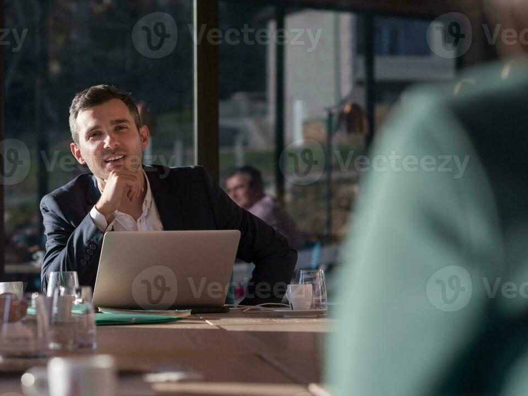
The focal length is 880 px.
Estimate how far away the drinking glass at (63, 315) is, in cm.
177.7
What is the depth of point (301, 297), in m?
2.795
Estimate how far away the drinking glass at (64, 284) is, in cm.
229.1
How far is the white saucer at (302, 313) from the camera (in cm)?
267.6
